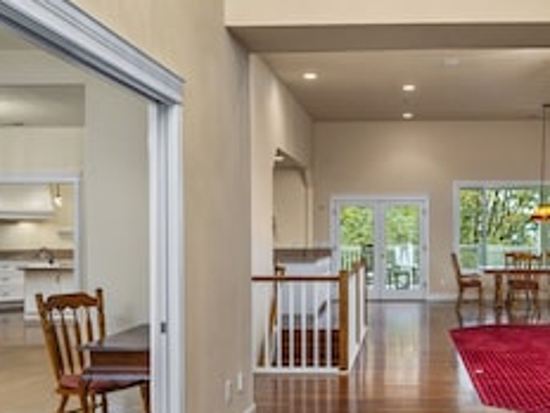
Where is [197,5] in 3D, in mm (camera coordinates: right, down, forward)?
(-415, -1130, 4344)

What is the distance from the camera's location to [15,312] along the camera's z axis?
451 inches

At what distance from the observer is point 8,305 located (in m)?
11.4

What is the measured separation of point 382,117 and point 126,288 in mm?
6989

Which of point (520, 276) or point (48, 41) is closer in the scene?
point (48, 41)

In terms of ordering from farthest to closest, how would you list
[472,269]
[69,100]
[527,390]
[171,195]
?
[472,269] → [69,100] → [527,390] → [171,195]

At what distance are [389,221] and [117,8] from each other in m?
10.3

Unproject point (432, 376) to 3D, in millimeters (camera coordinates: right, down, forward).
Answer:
(1471, 1561, 6952)

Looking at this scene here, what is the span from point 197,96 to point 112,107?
8.61 feet

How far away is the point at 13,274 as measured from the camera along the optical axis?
1138 cm

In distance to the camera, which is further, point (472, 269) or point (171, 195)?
point (472, 269)

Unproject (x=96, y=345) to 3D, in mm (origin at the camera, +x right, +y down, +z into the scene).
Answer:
(-1024, 811, 4730)

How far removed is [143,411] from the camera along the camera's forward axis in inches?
228

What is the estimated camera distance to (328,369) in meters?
7.18

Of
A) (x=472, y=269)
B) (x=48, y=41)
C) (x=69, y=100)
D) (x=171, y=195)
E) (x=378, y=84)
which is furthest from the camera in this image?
(x=472, y=269)

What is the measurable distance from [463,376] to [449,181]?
253 inches

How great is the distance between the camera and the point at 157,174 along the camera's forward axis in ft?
12.9

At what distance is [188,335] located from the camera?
4.14 meters

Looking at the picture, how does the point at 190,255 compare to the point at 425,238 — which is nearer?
the point at 190,255

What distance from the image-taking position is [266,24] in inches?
189

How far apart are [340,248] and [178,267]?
368 inches

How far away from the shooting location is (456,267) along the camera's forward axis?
11642mm

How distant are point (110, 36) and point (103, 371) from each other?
2.32 meters
